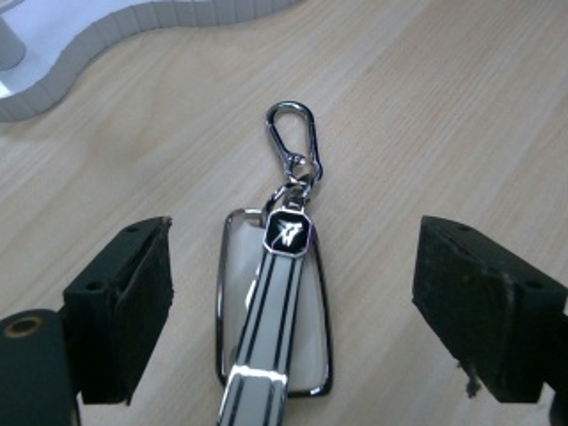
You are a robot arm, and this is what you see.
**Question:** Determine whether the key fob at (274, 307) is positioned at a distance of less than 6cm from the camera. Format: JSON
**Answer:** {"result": false}

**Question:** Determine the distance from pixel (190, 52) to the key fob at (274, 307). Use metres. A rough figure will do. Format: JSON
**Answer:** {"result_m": 0.14}

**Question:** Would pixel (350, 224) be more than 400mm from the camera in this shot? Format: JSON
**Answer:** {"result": false}

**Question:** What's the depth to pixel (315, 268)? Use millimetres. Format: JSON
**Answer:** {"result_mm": 141}

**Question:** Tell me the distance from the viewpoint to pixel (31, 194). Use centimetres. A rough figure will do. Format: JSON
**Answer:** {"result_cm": 16}

